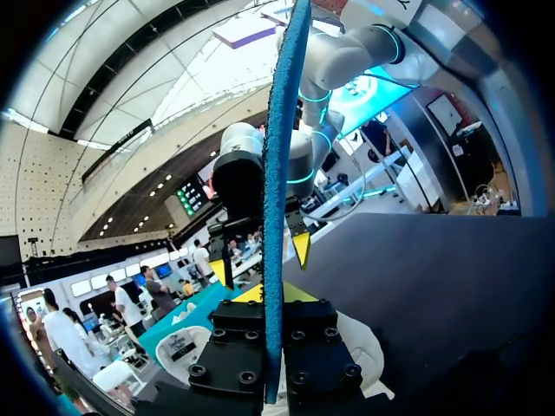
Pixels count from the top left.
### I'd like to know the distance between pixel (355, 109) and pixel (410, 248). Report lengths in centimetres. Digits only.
122.9

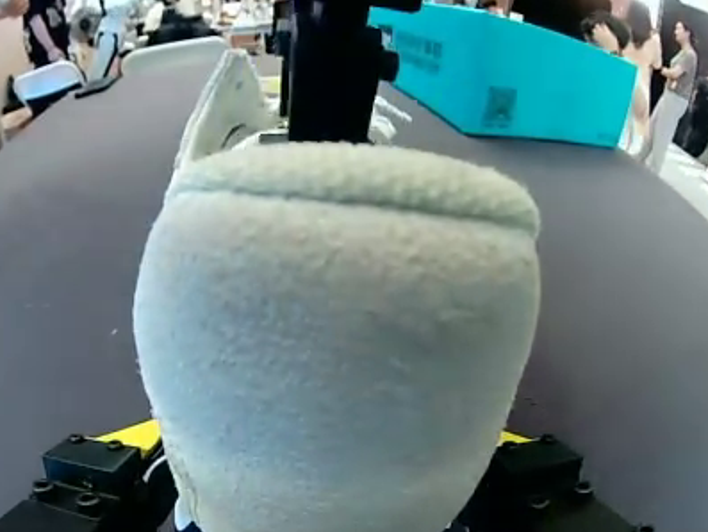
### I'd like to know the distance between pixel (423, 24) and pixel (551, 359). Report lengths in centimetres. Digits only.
42.6

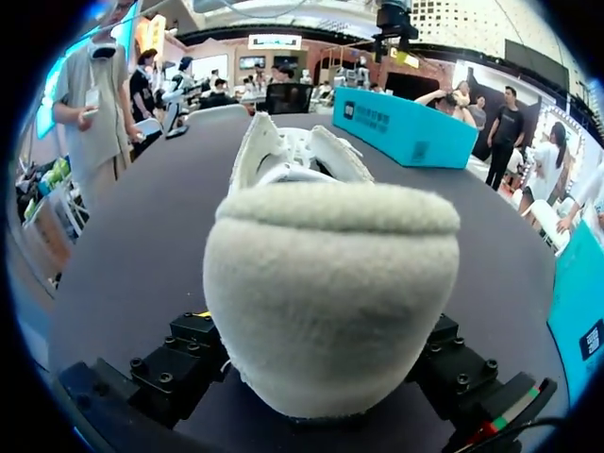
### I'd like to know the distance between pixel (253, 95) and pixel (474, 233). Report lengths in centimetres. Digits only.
256.9

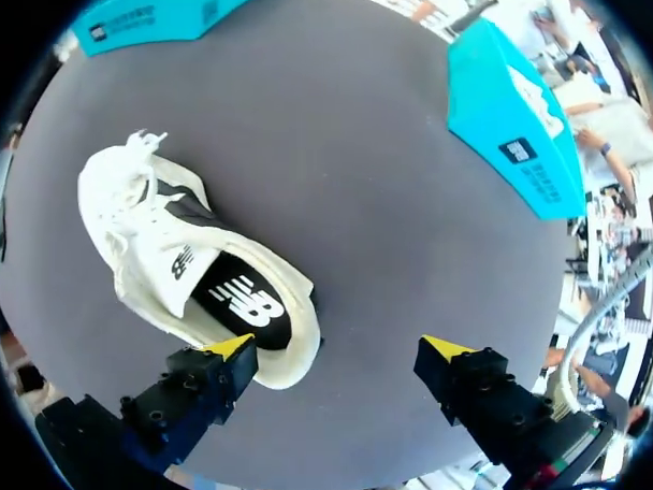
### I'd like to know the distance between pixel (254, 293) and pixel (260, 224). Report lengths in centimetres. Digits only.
7.3

